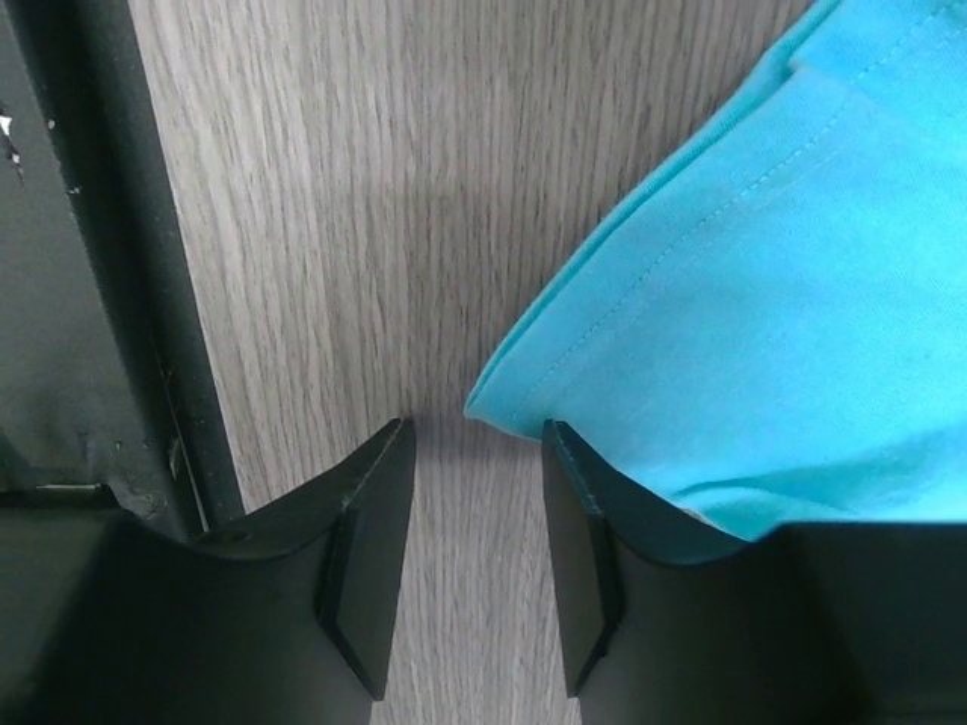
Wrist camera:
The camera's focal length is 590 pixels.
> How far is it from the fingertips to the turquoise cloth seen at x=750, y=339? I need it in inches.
2.7
